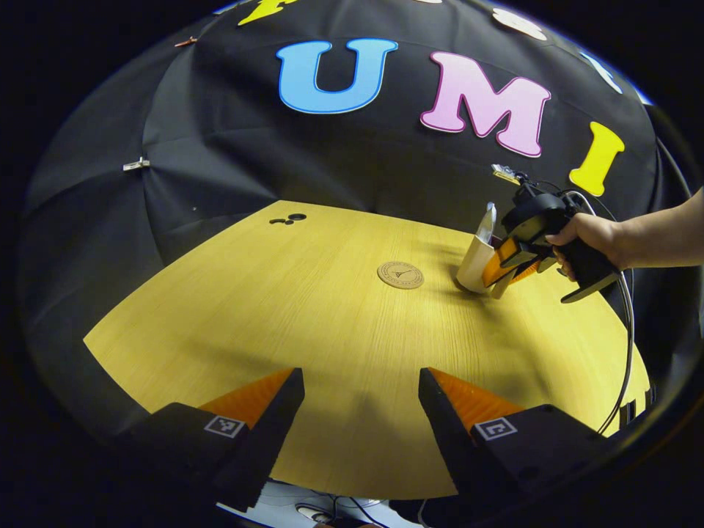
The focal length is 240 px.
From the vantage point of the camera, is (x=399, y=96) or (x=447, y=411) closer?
(x=447, y=411)

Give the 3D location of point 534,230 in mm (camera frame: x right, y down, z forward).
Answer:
(241, -53, 241)

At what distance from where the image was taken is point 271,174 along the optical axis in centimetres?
65.0

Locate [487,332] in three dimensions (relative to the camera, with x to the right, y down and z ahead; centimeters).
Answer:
(20.5, 11.8, 30.1)

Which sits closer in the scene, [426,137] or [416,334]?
[416,334]

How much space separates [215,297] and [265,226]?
294 mm

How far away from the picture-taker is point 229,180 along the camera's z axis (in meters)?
0.625

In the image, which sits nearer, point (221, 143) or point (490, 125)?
point (490, 125)

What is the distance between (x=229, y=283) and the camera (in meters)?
0.356

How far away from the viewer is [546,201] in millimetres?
205

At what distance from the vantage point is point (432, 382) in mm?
122

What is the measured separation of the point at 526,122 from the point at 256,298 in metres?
0.782

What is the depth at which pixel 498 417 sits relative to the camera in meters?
0.071

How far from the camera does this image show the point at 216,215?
0.664m

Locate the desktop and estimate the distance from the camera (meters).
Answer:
(307, 315), 0.321 meters

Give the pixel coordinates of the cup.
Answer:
(476, 265)

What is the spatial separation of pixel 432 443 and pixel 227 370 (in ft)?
0.769

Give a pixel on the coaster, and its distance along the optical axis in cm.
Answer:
[400, 275], 44.3 cm

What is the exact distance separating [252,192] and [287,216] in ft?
0.594

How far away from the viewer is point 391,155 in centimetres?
56.1
